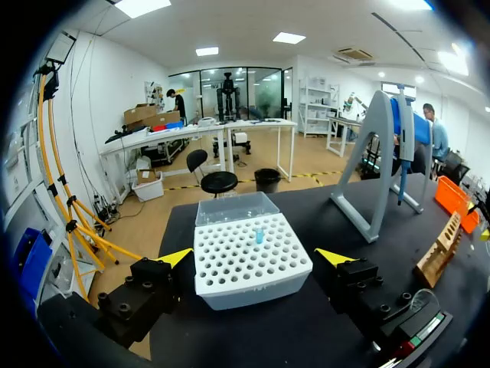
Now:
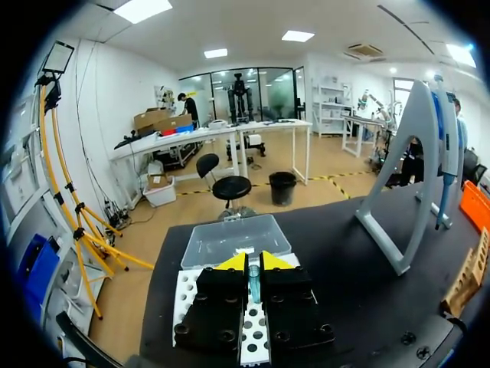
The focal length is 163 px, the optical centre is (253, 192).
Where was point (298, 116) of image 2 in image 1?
[284, 116]
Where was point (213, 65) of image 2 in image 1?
[204, 63]
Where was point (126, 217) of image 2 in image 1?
[115, 212]
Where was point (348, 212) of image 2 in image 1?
[325, 196]
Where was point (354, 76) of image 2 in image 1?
[342, 79]
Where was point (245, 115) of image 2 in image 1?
[232, 113]
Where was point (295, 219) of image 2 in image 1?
[281, 199]
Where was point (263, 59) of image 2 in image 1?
[253, 59]
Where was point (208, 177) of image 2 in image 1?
[197, 172]
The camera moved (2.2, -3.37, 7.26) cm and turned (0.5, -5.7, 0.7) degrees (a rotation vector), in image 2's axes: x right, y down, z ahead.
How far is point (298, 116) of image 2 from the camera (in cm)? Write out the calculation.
Match in image 1: (284, 116)
Lens distortion: too large to triangulate
Estimated depth ≈ 522.4 cm
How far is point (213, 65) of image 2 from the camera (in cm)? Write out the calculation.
Match in image 1: (204, 63)
Lens distortion: too large to triangulate
Estimated depth ≈ 406.1 cm
